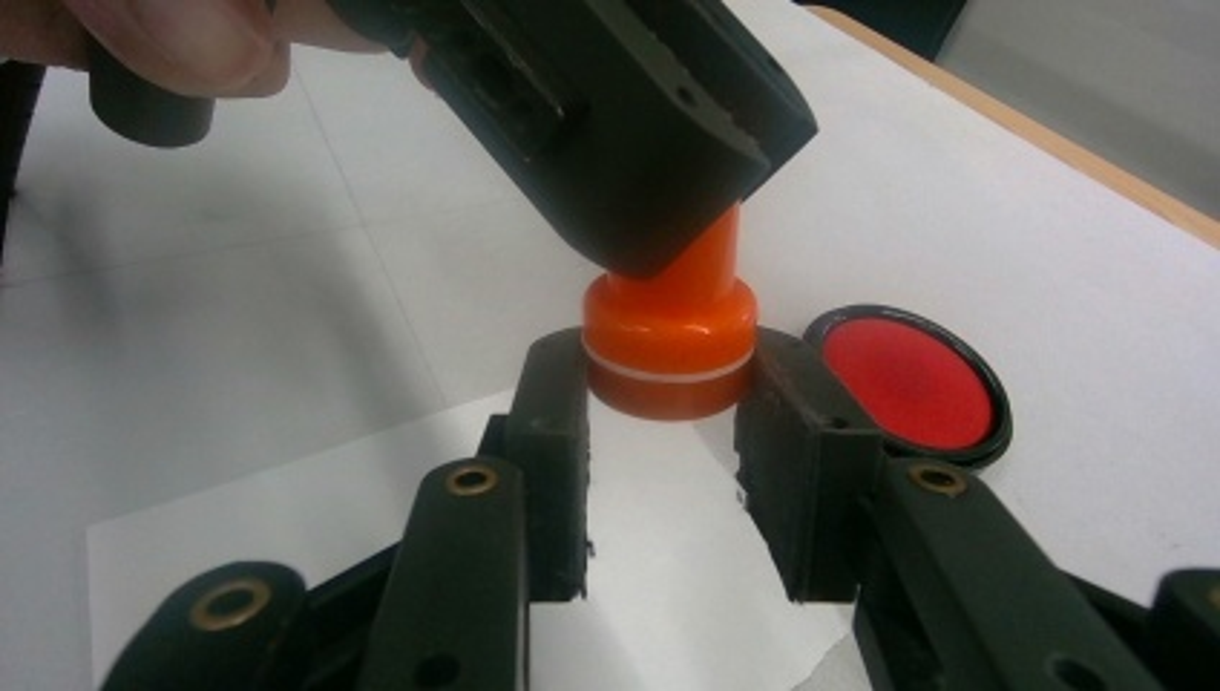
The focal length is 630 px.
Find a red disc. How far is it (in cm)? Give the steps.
Pixel: (907, 378)
Edges: (850, 320), (974, 444)
Span in pixels = sqrt((974 - 850)^2 + (444 - 320)^2) = 175 px
True span ≈ 5.5 cm
Distance = focal length * true span / span in pixels = 630 * 5.5 / 175 = 19.8 cm
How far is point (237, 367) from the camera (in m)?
0.179
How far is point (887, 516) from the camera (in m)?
0.066
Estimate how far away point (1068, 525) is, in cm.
18.5
